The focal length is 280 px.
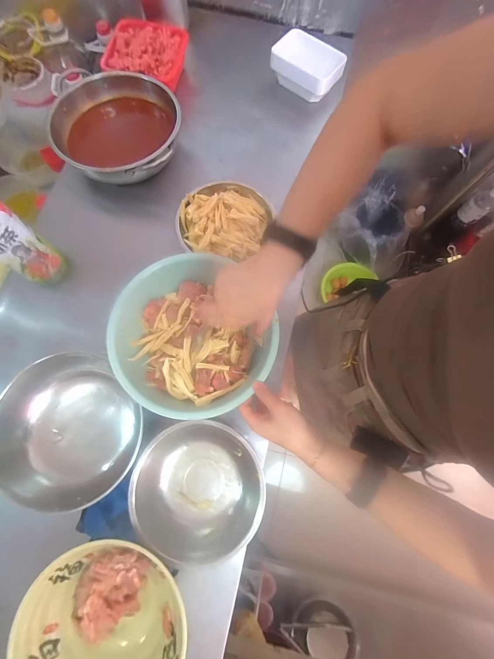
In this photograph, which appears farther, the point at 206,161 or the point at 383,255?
the point at 383,255

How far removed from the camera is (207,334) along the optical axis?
476 mm

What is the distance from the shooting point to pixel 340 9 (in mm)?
728

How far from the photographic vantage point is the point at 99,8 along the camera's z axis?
2.962 ft

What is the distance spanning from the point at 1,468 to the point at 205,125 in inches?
31.34

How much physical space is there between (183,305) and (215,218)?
0.609 ft

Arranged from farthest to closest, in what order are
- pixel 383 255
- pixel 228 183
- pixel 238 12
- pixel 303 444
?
1. pixel 383 255
2. pixel 238 12
3. pixel 228 183
4. pixel 303 444

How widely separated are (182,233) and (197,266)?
113 mm

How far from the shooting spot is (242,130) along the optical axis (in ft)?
2.304

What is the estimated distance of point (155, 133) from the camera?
67.4 centimetres

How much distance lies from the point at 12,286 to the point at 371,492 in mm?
713

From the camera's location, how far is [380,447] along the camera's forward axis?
39.4 centimetres

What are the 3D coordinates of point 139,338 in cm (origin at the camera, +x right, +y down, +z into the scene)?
(-19.5, 1.6, 50.8)

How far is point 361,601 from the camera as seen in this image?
1.018 m

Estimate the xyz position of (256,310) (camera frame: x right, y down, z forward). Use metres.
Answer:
(0.013, -0.025, 0.364)

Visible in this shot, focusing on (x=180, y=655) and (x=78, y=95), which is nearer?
(x=180, y=655)

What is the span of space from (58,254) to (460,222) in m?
1.427

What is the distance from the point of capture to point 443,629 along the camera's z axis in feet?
3.147

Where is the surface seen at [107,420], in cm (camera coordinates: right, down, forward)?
(-24.4, 16.0, 49.0)

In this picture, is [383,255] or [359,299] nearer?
[359,299]

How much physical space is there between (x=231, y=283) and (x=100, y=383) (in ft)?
1.052

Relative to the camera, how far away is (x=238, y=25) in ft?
2.521

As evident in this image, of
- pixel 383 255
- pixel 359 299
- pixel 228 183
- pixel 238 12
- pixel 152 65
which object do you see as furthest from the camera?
pixel 383 255
